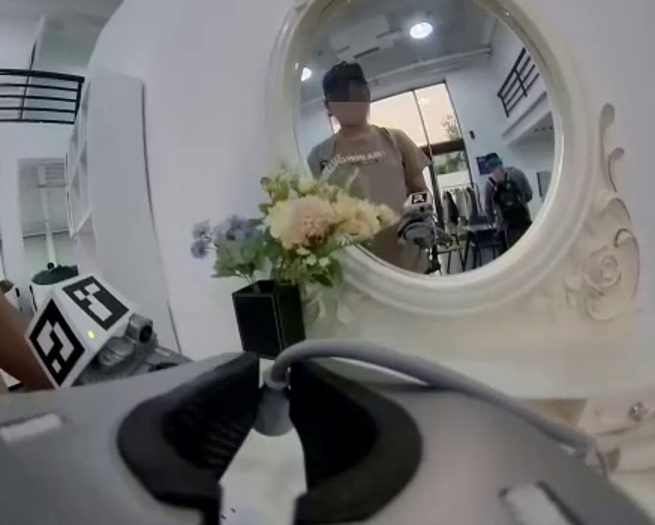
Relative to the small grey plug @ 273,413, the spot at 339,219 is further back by 173 mm.
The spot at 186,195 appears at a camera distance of 617 mm.
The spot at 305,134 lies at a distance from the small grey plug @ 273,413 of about 437 mm.
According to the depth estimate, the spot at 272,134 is 395 mm from the camera.
